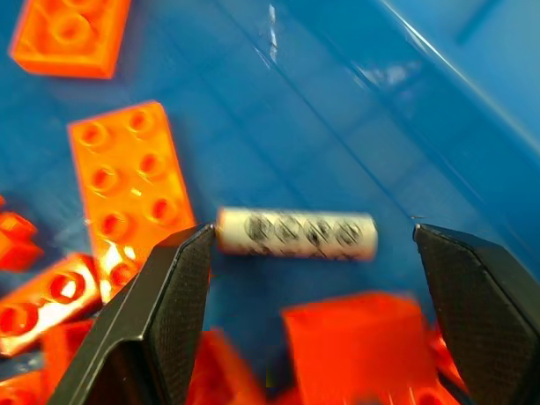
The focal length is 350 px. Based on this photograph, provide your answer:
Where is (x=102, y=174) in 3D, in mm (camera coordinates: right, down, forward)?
(-53, -9, 109)

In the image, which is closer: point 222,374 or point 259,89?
point 222,374

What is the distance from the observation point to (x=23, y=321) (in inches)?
3.66

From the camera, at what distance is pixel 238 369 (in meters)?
0.093

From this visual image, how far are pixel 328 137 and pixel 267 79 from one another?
0.033 m

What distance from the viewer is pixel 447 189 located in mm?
122

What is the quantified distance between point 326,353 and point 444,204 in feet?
0.223

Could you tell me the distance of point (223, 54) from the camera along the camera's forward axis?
0.137 m

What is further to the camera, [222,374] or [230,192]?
[230,192]

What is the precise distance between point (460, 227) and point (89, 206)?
12.1 centimetres

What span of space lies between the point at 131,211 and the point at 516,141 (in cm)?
13.6

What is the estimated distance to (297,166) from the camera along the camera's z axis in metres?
0.123

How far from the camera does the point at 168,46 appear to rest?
134 mm

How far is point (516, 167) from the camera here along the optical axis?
0.410ft

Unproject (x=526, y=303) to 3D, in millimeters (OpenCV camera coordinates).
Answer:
(46, 18, 62)

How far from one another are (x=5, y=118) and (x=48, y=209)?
4.0 centimetres

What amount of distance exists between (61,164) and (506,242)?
0.154 m

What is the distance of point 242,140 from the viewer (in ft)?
0.412

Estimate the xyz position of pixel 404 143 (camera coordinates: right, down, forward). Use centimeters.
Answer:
(4.9, -2.2, 12.7)

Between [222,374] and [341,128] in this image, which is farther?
[341,128]

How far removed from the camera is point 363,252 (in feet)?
0.347
